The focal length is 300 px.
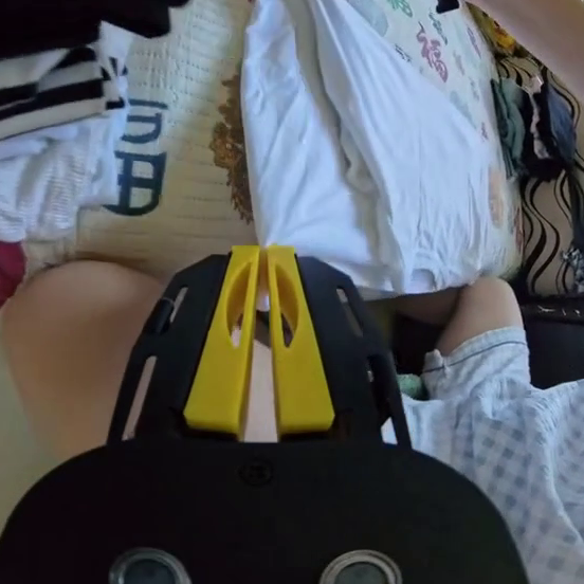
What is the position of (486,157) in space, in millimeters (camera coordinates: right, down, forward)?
(534, -334, 651)

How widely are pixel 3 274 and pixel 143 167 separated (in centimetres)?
13.0

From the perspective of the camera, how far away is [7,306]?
6.04 inches

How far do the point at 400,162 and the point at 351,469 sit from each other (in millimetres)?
402

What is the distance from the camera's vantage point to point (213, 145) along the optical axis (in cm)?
21.9

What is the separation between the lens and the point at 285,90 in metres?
0.25

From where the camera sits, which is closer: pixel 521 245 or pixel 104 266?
pixel 104 266

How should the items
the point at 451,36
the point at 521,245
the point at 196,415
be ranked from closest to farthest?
1. the point at 196,415
2. the point at 451,36
3. the point at 521,245

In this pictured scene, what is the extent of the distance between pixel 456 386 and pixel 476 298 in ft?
0.88

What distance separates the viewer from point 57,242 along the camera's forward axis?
6.35 inches

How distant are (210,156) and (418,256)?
0.34 meters

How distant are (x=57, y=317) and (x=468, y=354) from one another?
2.027 feet

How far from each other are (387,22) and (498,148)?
2.134 feet

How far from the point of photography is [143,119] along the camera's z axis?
0.18 meters

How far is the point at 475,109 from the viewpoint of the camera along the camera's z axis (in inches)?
24.16

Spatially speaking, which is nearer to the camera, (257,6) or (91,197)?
(91,197)

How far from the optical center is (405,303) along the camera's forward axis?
2.329ft

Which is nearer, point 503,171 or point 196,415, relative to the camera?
point 196,415

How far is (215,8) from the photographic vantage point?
19.4cm

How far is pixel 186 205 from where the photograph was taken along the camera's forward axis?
21.5cm

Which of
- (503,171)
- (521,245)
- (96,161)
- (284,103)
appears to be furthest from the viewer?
(521,245)

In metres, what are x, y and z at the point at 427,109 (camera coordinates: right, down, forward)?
(0.247, -0.304, 0.424)

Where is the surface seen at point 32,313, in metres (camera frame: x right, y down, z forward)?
(-0.175, 0.023, 0.156)
